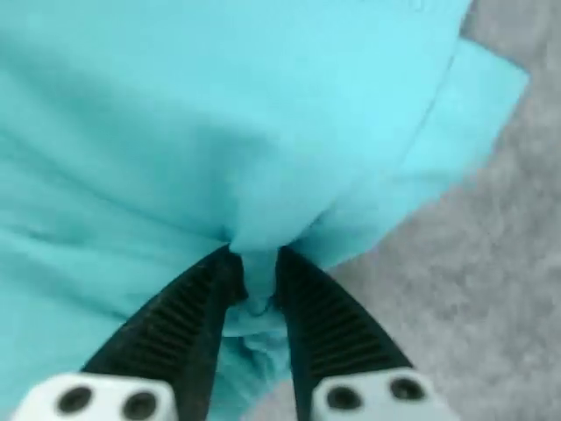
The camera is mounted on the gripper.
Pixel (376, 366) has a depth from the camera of 84 millimetres.
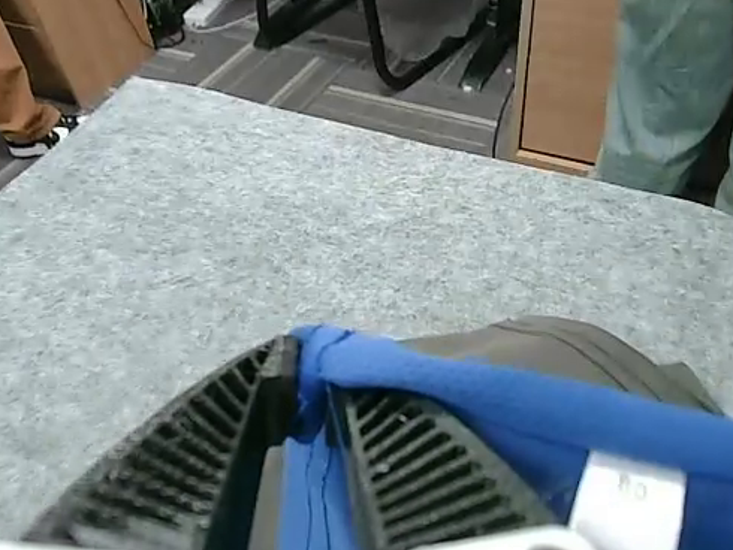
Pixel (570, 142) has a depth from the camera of 1087 millimetres.
